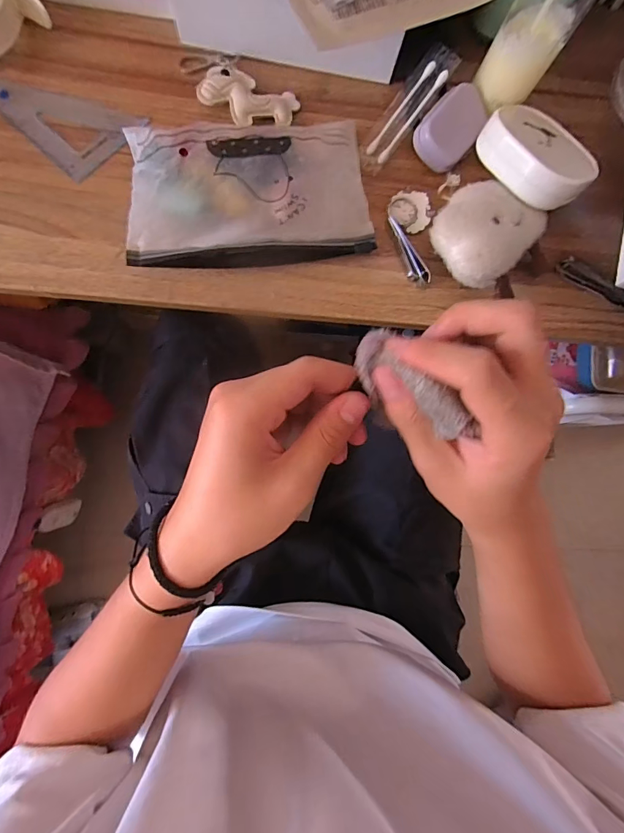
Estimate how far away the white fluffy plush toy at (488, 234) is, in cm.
29.3
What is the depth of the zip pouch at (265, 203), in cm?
28.8
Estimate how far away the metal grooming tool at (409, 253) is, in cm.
30.3
